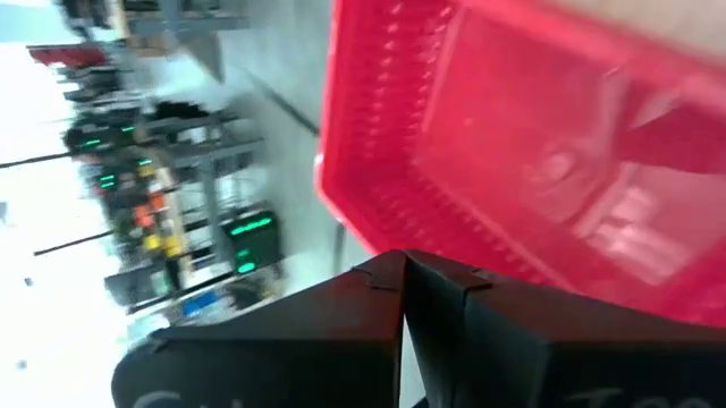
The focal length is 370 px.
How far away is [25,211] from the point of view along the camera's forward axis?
9.751ft

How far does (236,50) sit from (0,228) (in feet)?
8.074

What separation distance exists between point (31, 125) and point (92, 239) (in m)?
1.076

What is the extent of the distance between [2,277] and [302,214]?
2611mm

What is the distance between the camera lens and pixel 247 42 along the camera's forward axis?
2217 mm

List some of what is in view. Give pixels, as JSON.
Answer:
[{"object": "red basket", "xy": [512, 147]}]

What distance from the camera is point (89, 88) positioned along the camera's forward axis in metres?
3.255

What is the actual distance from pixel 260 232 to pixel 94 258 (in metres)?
1.734

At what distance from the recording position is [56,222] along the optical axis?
308.4 centimetres

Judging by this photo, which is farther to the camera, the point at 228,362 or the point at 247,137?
the point at 247,137

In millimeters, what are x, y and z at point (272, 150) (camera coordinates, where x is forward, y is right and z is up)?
(2372, -602, 362)

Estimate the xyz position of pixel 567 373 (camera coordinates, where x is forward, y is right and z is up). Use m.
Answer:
(0.040, 0.022, -0.018)

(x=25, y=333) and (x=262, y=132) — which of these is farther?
(x=25, y=333)

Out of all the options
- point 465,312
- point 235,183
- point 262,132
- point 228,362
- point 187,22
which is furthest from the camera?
point 235,183

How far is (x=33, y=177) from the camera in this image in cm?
296.7

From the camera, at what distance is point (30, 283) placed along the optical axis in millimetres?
2971

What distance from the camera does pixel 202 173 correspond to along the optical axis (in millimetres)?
2424

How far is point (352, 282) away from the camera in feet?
0.233
